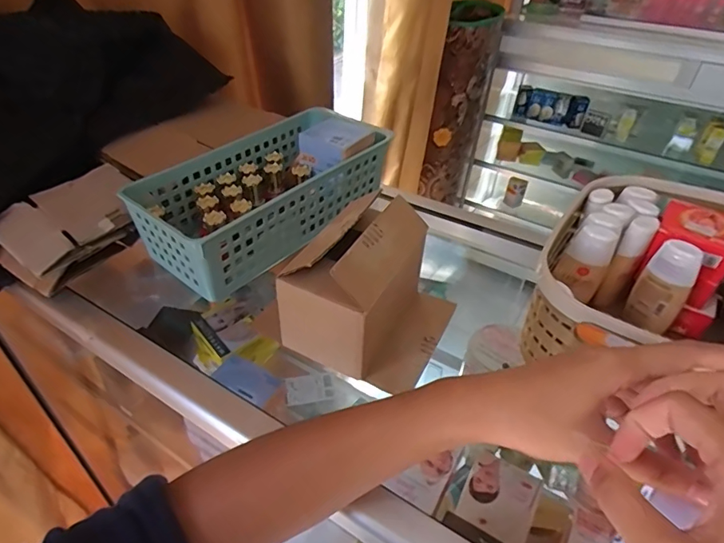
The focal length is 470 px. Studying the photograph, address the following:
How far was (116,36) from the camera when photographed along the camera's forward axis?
583 millimetres

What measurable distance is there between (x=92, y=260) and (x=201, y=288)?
0.14m

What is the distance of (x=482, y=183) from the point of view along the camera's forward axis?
2.15 metres

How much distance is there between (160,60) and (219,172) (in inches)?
8.00

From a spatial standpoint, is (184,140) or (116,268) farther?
(116,268)

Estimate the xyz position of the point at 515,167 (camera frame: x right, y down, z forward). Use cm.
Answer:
(57.8, -39.6, 181.6)

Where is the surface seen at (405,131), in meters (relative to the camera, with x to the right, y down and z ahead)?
(0.110, -0.368, 1.235)

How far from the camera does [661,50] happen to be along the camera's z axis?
54.01 inches

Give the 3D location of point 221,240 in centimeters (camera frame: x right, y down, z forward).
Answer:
(-12.6, -2.8, 41.1)

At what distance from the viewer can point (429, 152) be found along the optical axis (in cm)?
148.5

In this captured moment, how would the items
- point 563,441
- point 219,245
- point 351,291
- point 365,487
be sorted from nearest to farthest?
point 563,441, point 365,487, point 351,291, point 219,245

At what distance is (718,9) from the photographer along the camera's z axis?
1400 mm

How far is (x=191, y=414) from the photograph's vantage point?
1.401 feet

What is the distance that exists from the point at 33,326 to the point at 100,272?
0.456 feet

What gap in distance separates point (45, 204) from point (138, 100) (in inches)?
7.44

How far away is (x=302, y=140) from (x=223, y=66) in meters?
0.29

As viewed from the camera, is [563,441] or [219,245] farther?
[219,245]

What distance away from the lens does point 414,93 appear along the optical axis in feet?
3.86

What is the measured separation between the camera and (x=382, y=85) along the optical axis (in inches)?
45.47

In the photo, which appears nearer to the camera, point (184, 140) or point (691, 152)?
point (184, 140)

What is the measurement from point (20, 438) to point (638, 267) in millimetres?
1042

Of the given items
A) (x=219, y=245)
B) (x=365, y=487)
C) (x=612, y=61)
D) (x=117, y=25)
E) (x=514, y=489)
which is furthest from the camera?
(x=612, y=61)

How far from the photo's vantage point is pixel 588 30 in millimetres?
1486
